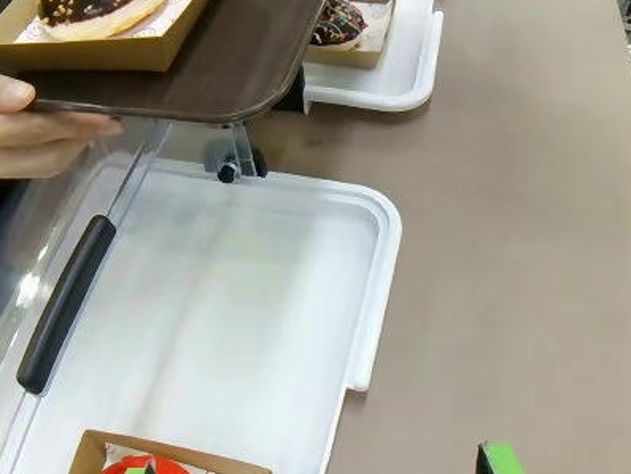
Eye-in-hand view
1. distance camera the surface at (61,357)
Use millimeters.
around 444 mm
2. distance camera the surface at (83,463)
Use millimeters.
around 366 mm
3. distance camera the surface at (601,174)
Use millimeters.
around 538 mm
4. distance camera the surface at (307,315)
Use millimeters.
around 456 mm
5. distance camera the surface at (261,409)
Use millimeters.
around 413 mm
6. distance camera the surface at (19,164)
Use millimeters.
around 319 mm
